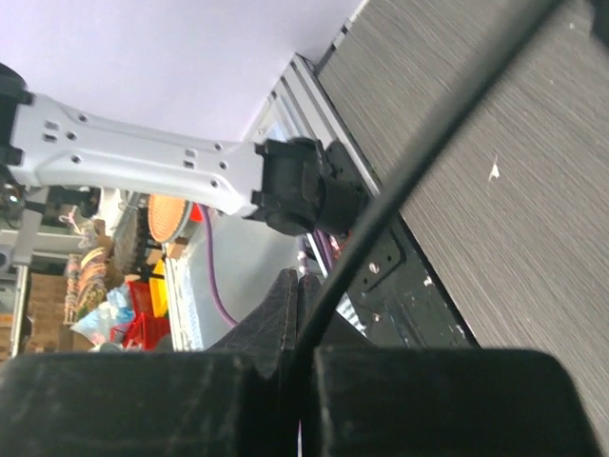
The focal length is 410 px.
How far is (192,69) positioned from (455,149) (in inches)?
16.76

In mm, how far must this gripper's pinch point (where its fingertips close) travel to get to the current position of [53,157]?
263

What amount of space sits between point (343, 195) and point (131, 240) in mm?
1515

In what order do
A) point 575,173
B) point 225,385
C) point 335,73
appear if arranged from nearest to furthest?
point 225,385, point 575,173, point 335,73

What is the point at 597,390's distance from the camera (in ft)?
0.91

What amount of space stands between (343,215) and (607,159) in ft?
0.79

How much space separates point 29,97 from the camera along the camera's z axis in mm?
314

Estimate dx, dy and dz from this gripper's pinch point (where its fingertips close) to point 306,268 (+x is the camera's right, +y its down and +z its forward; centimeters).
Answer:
(0.6, 3.3, 39.4)

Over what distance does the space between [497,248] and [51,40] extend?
23.28 inches

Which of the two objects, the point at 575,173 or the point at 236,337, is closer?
the point at 236,337

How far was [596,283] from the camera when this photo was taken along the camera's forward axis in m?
0.29

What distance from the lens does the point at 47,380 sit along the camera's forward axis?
0.107ft

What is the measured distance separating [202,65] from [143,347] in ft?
8.54

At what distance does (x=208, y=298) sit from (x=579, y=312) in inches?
24.24

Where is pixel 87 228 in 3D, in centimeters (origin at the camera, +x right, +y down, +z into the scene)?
(-185.8, 0.5, 350.8)

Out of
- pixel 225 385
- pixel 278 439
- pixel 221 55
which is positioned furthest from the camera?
pixel 221 55

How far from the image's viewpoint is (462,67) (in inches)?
16.12

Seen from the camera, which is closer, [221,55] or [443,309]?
[443,309]

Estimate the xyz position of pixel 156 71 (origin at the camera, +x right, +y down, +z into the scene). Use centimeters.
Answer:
(-22.1, -23.4, 61.5)

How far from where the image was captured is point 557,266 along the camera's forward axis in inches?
12.24

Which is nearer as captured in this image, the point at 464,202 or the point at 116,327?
the point at 464,202

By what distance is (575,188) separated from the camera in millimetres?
310

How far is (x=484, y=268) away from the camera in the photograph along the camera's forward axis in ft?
1.17

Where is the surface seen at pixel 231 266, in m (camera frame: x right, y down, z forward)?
(-0.127, 0.066, 0.723)

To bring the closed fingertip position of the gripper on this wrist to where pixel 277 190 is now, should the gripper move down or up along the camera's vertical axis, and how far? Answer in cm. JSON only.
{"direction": "up", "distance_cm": 5.5}

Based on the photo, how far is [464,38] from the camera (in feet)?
1.36

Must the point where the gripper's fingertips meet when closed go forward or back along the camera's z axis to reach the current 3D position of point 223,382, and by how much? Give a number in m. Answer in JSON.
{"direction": "back", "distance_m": 0.115}
